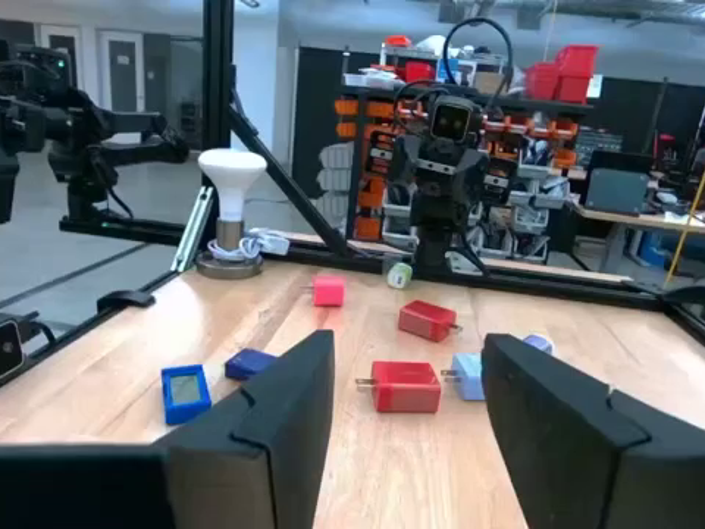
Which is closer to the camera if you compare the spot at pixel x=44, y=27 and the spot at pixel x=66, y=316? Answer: the spot at pixel x=66, y=316
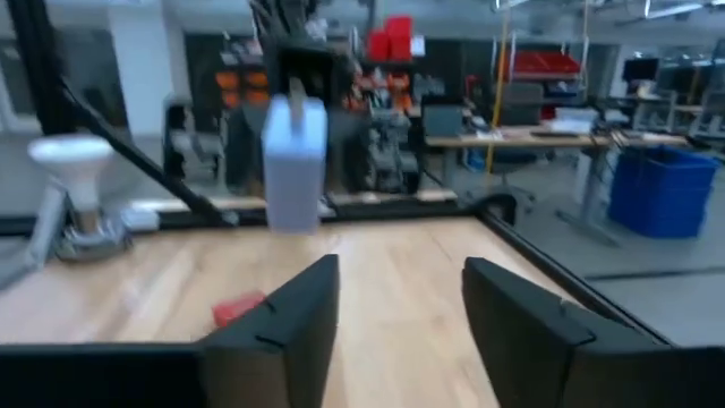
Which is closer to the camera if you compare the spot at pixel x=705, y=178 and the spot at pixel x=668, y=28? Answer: the spot at pixel x=705, y=178
